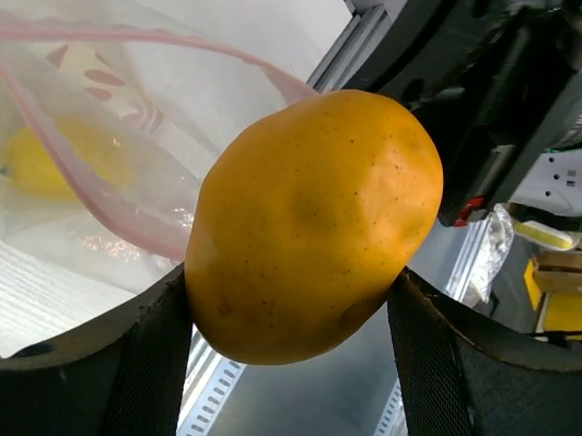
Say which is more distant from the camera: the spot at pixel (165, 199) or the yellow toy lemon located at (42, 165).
spot at pixel (165, 199)

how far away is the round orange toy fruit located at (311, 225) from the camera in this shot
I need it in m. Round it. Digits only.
0.11

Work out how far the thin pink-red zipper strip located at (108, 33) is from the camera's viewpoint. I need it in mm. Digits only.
375

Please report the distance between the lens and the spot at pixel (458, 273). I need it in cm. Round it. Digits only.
91

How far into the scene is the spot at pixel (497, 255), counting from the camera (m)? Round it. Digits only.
1.23

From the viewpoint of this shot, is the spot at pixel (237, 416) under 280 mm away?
No

